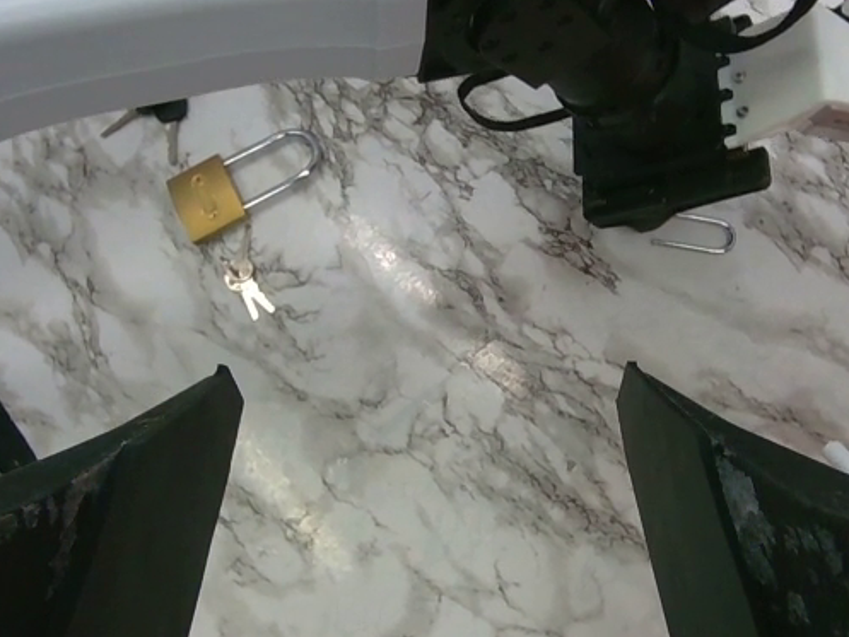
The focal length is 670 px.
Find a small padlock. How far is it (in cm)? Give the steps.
Position in the image: (204, 193)
Edges: (178, 214), (320, 143)
Size in pixels = sqrt((320 - 178)^2 + (214 - 143)^2) = 159 px
Actual size: about 11.6 cm
Distance = focal length * actual size / size in pixels = 670 * 11.6 / 159 = 48.9 cm
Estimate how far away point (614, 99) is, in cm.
30.7
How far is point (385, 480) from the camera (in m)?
0.44
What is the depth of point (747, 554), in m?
0.08
